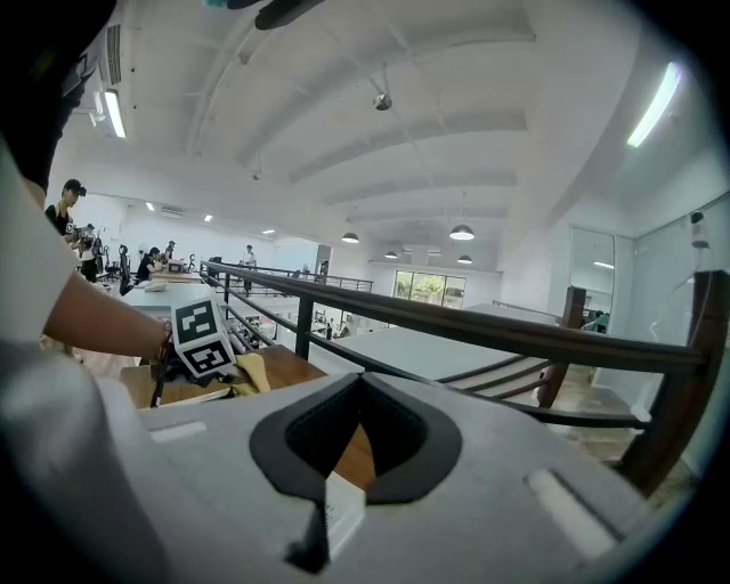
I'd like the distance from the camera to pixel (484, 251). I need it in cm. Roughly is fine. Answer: 450cm.
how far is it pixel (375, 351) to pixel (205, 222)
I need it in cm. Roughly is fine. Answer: 598cm.
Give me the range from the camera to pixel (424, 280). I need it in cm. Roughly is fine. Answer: 523cm.
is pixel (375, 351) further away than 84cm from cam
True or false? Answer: True.
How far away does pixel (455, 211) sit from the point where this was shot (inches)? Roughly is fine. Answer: 161in.
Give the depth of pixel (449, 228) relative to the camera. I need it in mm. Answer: 4661mm.
